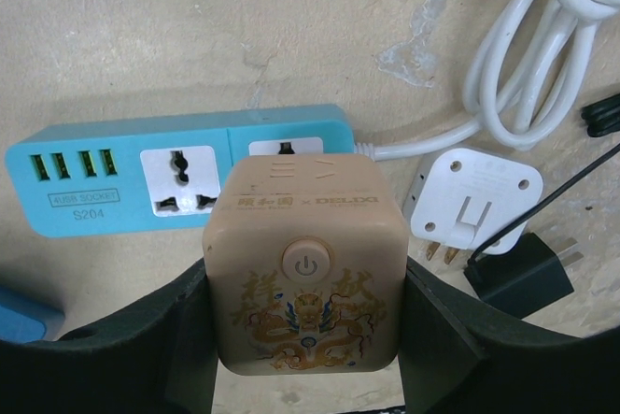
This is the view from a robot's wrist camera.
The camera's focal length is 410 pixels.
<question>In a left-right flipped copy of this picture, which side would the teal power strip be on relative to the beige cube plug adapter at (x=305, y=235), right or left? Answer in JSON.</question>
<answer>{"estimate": "right"}</answer>
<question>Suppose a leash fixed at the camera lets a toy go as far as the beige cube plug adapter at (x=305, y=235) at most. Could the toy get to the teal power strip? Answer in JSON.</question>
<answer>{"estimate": "no"}</answer>
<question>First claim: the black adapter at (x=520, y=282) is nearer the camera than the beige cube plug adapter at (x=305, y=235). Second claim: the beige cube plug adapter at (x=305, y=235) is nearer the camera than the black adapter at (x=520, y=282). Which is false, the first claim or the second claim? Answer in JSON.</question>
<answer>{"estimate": "the first claim"}</answer>
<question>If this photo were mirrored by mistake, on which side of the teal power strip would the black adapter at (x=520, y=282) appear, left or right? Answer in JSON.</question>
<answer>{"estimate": "left"}</answer>
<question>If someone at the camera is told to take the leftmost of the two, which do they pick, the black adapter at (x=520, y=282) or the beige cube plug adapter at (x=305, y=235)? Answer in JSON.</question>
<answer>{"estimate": "the beige cube plug adapter"}</answer>
